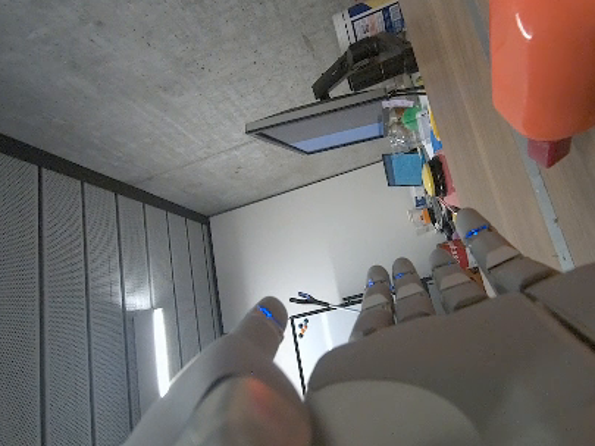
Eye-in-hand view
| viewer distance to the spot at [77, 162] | 176 cm |
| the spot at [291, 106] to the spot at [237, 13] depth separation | 50 cm |
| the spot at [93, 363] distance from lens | 158 cm |
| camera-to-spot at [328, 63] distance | 141 cm |
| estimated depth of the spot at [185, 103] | 149 cm |
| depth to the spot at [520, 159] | 25 cm |
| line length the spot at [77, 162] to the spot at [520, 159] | 199 cm |
